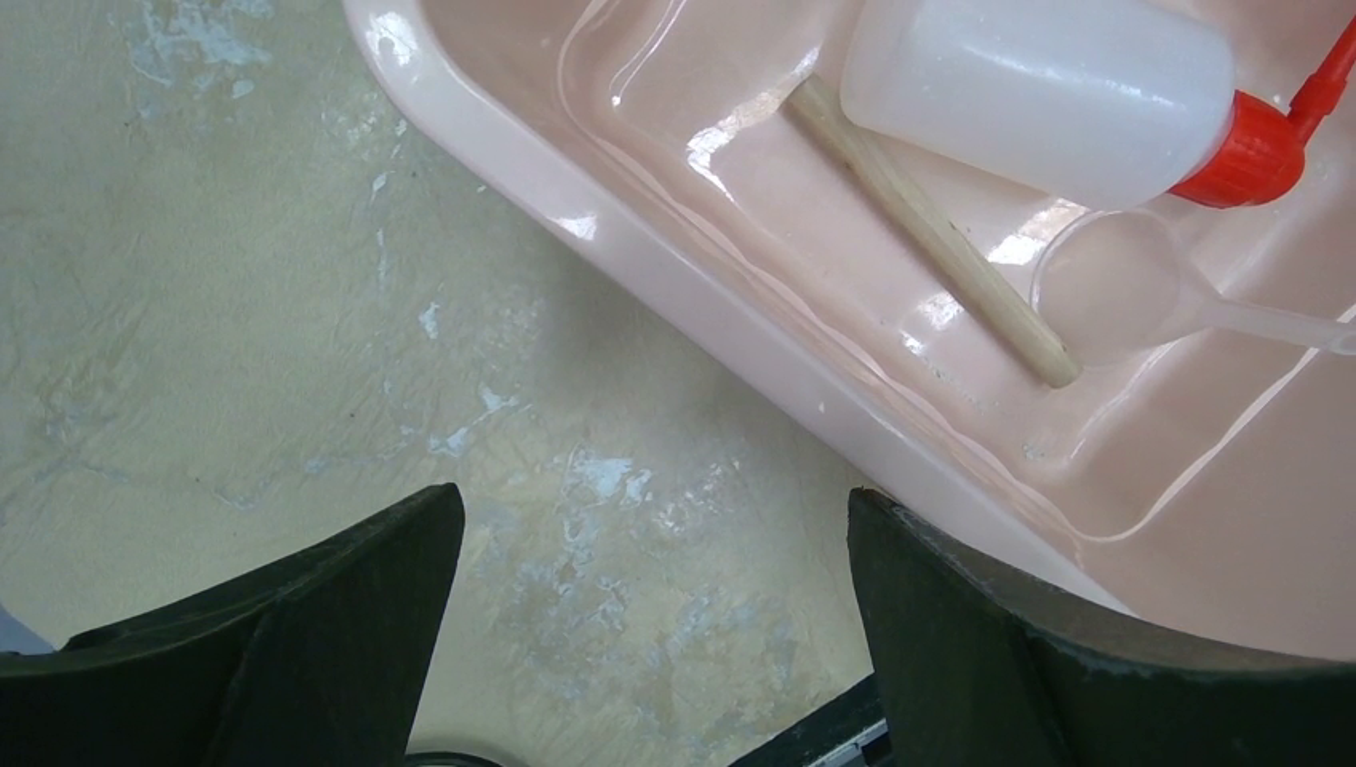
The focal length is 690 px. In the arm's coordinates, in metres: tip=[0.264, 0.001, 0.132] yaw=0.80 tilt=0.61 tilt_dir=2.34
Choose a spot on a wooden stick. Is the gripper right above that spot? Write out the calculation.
Wooden stick: pixel (981, 288)
Where the gripper would land: (660, 377)
Offset right in the picture ≈ 0.120 m
Offset up in the picture ≈ 0.036 m
Picture right, in the arm's axes = (cos(yaw), sin(yaw)) = (cos(0.80), sin(0.80)) = (0.697, 0.717)
Picture up, in the arm's axes = (-sin(yaw), cos(yaw)) = (-0.717, 0.697)
Move = offset right · picture right + offset up · picture up = 0.120 · (0.697, 0.717) + 0.036 · (-0.717, 0.697) = (0.058, 0.111) m
Goal = tip + move = (0.264, 0.001) + (0.058, 0.111) = (0.322, 0.112) m
Length of the move = √(0.058² + 0.111²) = 0.125 m
Lined up (within 0.02 m)? 0.125 ≥ 0.02, so no
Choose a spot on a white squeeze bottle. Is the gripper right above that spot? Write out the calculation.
White squeeze bottle: pixel (1070, 95)
Where the gripper would land: (660, 377)
Offset right in the picture ≈ 0.119 m
Offset up in the picture ≈ 0.095 m
Picture right, in the arm's axes = (cos(yaw), sin(yaw)) = (cos(0.80), sin(0.80)) = (0.697, 0.717)
Picture up, in the arm's axes = (-sin(yaw), cos(yaw)) = (-0.717, 0.697)
Move = offset right · picture right + offset up · picture up = 0.119 · (0.697, 0.717) + 0.095 · (-0.717, 0.697) = (0.015, 0.152) m
Goal = tip + move = (0.264, 0.001) + (0.015, 0.152) = (0.279, 0.153) m
Length of the move = √(0.015² + 0.152²) = 0.153 m
Lined up (within 0.02 m)? 0.153 ≥ 0.02, so no
